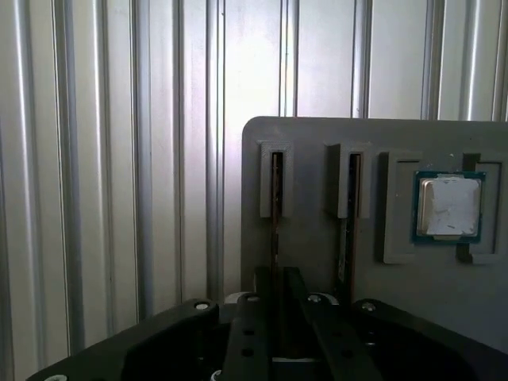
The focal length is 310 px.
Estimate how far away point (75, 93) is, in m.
0.165
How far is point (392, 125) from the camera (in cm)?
16.3
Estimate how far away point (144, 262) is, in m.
0.175
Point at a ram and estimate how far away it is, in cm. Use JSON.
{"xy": [275, 202], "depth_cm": 15.3}
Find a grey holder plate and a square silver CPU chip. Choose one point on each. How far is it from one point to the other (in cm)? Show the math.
Grey holder plate: pixel (310, 150), depth ≈ 16.1 cm
Square silver CPU chip: pixel (448, 206), depth ≈ 15.5 cm
Gap in the image plane ≈ 7.4 cm
Depth gap = 16.1 - 15.5 = 0.6 cm
Distance = √(gap in the image plane² + depth gap²) = √(7.4² + 0.6²) = 7.4 cm
